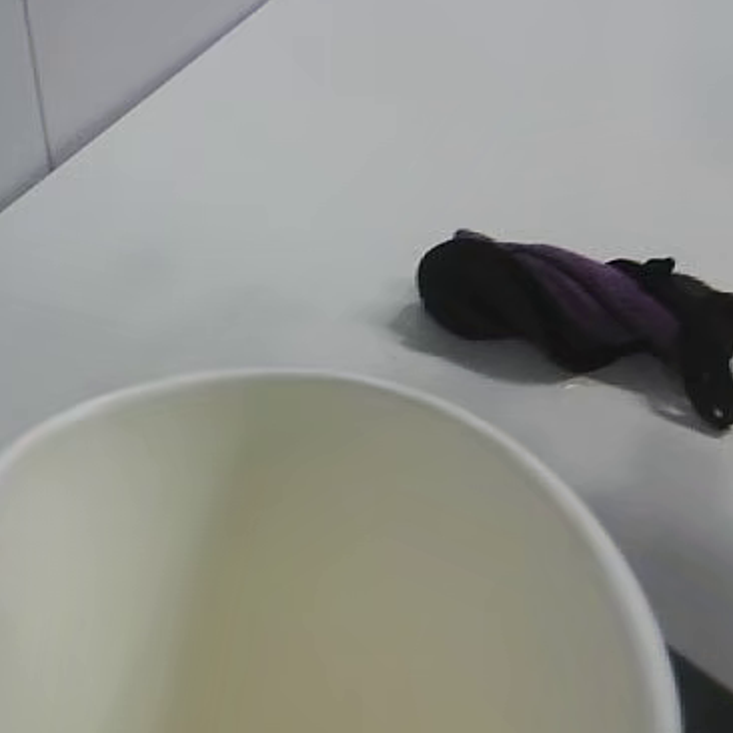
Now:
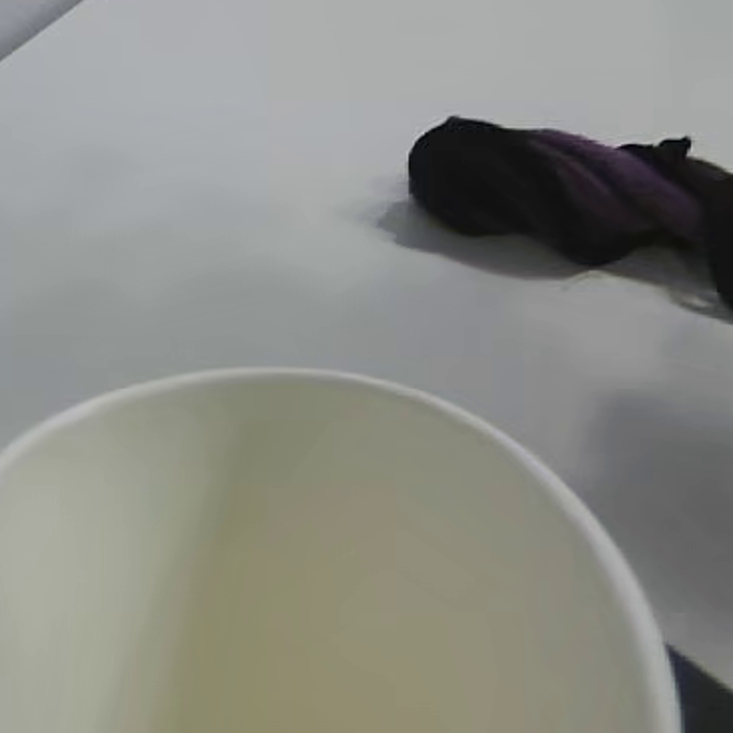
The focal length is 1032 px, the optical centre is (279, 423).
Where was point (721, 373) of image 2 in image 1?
[688, 478]
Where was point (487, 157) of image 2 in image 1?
[486, 271]
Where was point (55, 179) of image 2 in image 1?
[107, 274]
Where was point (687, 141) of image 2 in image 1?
[671, 261]
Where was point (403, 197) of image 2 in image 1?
[413, 301]
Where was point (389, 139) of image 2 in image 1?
[407, 241]
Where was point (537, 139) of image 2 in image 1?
[533, 253]
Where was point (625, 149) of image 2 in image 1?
[613, 264]
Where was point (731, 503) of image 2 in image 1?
[683, 601]
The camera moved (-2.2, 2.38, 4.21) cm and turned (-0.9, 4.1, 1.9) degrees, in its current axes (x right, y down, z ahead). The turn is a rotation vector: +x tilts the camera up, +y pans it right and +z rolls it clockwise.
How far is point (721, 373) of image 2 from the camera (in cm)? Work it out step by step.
In image 1: (688, 478)
Lens distortion: small
With the camera's turn undone = (688, 478) rotated by (0.9, -4.1, -1.9) degrees = (606, 449)
Disparity in x = 606 - 721 = -115 px
Pixels from centre = 606 - 279 = 327 px
Depth = (focal length × move right - pixels from centre × move ahead) / disparity = (1032 × (-2.2) - 327 × 4.21) / (-115) = (-2270.4 - 1376.67) / (-115) = -3647.07 / (-115) = 31.7 cm
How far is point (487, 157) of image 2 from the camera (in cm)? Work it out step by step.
In image 1: (486, 271)
Lens distortion: small
With the camera's turn undone = (486, 271) rotated by (0.9, -4.1, -1.9) degrees = (405, 251)
Disparity in y = 251 - 157 = 94 px
Pixels from centre = 251 - 423 = -172 px
Depth = (focal length × move down - pixels from centre × move ahead) / disparity = (1032 × 2.38 - (-172) × 4.21) / 94 = (2456.16 - (-724.12)) / 94 = 3180.28 / 94 = 33.8 cm
